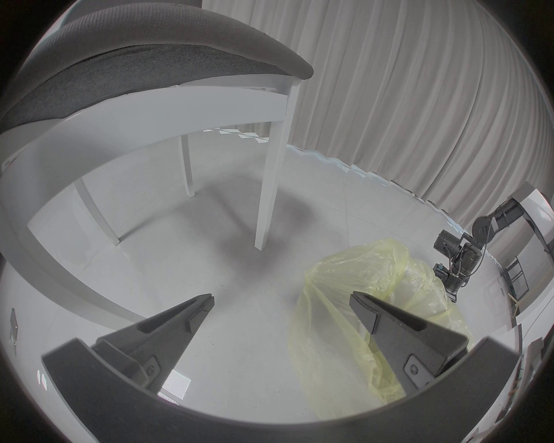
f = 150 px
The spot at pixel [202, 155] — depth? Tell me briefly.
Looks like 84.3cm.
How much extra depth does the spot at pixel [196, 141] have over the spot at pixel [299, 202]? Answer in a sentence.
My estimate is 35.2cm.
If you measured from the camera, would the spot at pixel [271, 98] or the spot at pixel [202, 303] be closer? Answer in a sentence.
The spot at pixel [202, 303] is closest.
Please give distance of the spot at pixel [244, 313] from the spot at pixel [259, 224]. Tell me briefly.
roughly 22.5cm
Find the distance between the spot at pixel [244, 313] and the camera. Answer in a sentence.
It's roughly 31.8cm from the lens.
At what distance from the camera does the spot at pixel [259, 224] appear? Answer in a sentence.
The depth is 38.1cm.
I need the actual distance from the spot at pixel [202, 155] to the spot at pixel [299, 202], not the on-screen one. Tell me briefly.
Somewhere around 68.9cm.
